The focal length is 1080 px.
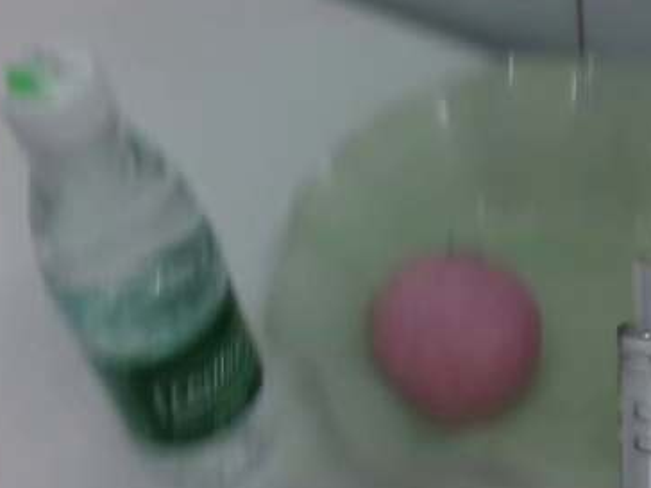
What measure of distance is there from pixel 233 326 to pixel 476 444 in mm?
99

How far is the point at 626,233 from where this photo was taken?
0.465 meters

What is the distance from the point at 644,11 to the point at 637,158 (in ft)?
0.282

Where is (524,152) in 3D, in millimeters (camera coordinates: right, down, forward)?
(90, -41, 482)

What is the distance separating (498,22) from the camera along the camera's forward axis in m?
0.586

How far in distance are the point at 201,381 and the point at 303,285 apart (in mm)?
60

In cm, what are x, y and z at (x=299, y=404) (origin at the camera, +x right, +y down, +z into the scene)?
(-1.1, 6.7, 45.0)

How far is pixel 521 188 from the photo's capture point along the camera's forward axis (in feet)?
1.595

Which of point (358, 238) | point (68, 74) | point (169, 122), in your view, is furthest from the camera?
point (169, 122)

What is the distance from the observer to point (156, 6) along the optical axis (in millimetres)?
697

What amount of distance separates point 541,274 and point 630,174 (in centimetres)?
5.9

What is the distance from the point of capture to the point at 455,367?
388mm

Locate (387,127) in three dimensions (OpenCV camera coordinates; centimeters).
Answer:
(2.7, -5.1, 47.2)

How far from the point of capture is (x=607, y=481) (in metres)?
0.392

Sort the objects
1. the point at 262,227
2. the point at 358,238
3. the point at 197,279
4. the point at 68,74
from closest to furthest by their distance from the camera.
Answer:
the point at 68,74 < the point at 197,279 < the point at 358,238 < the point at 262,227

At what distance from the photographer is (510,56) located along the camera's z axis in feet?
1.958

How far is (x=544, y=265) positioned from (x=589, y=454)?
0.318ft

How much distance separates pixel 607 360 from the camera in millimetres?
425

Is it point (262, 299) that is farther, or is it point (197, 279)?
point (262, 299)

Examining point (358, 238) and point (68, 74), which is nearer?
point (68, 74)

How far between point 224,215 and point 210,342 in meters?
0.166

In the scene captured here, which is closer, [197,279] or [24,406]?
[197,279]

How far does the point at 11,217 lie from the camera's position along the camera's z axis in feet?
1.905
